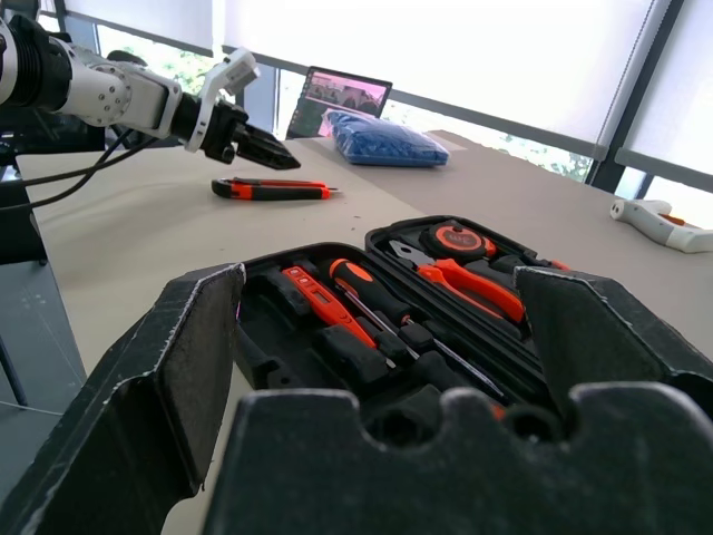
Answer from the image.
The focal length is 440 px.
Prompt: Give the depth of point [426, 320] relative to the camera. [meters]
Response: 0.315 m

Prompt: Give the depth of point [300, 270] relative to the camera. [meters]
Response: 0.352 m

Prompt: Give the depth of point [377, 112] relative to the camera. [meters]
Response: 1.016 m

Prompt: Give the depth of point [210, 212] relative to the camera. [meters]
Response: 0.465 m

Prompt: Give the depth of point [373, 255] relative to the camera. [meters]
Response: 0.378 m

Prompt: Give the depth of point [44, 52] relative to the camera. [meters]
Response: 0.328 m

